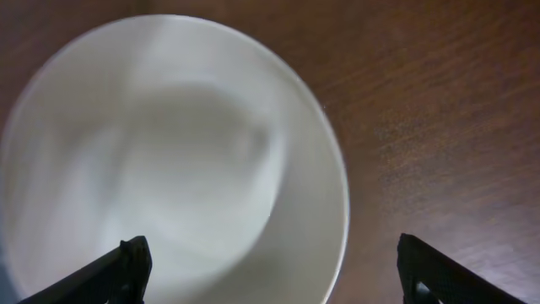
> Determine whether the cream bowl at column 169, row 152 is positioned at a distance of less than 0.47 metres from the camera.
yep
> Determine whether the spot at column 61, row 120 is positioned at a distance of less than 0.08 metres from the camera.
nope
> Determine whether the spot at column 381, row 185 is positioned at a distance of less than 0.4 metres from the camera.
yep
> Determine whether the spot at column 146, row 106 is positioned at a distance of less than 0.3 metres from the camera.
yep
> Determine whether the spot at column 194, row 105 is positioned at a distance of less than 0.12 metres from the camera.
nope
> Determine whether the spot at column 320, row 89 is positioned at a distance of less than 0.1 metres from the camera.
nope
